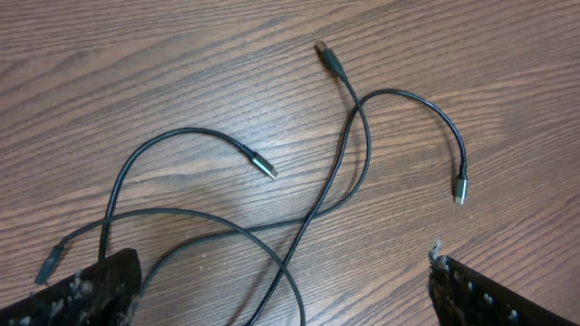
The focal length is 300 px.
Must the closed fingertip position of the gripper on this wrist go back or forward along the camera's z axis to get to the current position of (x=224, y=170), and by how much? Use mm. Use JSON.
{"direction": "forward", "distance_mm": 178}

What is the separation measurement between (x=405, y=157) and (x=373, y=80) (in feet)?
0.29

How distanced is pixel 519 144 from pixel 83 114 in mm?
463

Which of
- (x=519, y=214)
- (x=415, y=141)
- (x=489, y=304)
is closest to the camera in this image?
(x=489, y=304)

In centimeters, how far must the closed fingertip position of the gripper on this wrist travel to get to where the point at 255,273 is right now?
19.1

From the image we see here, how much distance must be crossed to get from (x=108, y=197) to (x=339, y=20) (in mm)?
284

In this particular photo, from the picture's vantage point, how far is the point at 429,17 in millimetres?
338

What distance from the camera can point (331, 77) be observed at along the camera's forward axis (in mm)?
305

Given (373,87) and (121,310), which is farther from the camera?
(373,87)

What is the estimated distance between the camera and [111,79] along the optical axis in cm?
26.0

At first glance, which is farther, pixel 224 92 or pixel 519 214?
pixel 519 214

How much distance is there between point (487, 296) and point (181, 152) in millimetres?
249

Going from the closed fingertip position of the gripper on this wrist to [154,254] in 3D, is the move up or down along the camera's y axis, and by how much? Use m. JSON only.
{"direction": "down", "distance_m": 0.046}

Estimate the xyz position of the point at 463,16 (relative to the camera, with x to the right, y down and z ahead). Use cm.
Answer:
(20.6, -17.6, 34.9)

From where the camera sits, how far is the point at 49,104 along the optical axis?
0.25 m

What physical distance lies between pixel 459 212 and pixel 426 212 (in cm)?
4.1

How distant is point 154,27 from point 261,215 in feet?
0.66

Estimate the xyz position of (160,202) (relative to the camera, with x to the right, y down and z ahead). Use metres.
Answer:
(-0.115, 0.034, 0.259)

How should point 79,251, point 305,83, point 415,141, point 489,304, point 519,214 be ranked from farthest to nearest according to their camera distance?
1. point 519,214
2. point 415,141
3. point 305,83
4. point 79,251
5. point 489,304

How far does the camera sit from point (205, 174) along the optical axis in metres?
0.27

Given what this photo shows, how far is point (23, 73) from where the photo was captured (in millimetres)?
246

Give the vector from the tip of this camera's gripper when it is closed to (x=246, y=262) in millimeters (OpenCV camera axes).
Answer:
(-39, 57, 175)

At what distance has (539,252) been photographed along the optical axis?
0.34 metres

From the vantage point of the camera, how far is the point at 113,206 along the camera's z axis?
249mm

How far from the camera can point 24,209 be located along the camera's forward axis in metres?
0.24

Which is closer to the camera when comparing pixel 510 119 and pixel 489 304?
pixel 489 304

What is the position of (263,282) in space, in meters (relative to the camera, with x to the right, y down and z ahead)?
(-0.026, 0.111, 0.272)
